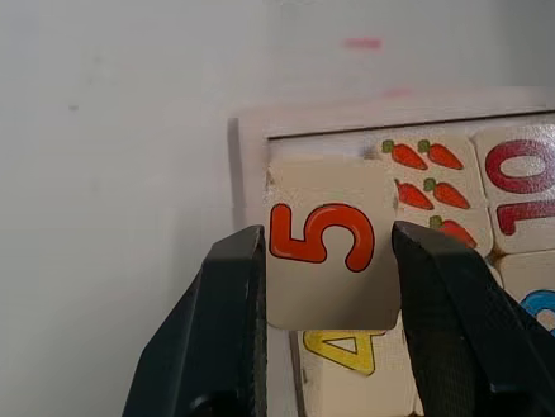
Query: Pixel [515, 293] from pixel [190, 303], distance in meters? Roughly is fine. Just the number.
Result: 0.09
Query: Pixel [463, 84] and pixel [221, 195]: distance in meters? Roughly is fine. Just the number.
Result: 0.08
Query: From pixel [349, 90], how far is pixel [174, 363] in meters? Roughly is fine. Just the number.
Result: 0.11
